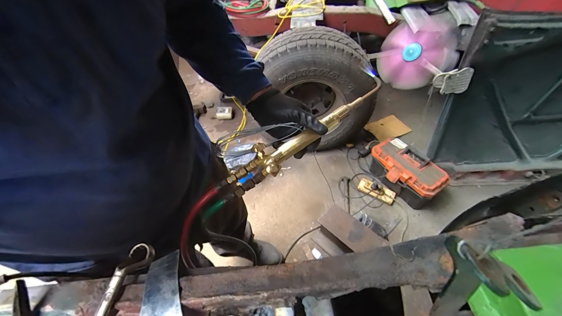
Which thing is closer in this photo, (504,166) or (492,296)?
(492,296)

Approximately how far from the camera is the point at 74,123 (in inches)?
7.76

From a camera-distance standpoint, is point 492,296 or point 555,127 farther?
point 555,127

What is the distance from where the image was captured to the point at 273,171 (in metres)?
0.40

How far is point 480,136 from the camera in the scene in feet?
4.13

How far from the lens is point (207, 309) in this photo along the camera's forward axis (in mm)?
253

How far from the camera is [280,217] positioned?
135.2 cm

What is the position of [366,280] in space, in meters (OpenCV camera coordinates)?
(0.084, 0.120, 0.233)

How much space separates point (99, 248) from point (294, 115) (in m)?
0.36

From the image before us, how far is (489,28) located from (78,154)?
1.36 meters

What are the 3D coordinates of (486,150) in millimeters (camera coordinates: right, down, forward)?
(1148, -40, 1320)

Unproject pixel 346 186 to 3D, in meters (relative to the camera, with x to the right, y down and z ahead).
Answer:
(0.396, 0.176, 1.440)

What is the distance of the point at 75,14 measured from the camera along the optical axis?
0.17m

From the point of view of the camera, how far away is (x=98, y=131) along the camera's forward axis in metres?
0.21

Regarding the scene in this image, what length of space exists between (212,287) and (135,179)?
0.488ft

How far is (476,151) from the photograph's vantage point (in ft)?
4.41

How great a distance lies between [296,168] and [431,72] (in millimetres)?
899

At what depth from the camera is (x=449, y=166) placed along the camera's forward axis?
4.568 feet

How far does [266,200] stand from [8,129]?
1.31 metres

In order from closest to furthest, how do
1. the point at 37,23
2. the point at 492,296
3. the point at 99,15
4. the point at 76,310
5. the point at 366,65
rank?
the point at 37,23
the point at 99,15
the point at 492,296
the point at 76,310
the point at 366,65

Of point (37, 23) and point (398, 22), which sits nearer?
point (37, 23)

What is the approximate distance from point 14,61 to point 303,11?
1443 mm

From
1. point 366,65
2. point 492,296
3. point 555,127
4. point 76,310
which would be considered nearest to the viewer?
point 492,296
